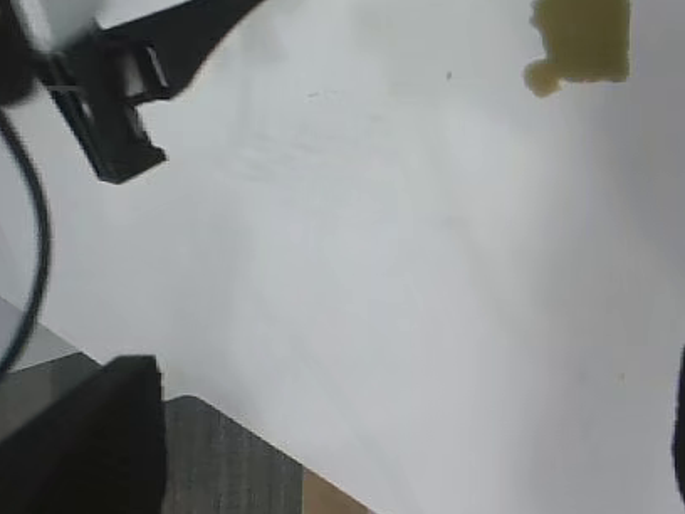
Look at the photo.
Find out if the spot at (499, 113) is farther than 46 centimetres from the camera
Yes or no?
No
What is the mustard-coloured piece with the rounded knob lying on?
A white surface
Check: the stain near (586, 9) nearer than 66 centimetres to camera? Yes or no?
Yes
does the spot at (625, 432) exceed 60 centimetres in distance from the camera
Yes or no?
No
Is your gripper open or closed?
The gripper looks open, with its dark fingers wide apart at opposite edges of the view.
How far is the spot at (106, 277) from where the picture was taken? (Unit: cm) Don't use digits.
Sixty centimetres
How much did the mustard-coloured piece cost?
Can't tell from the photo
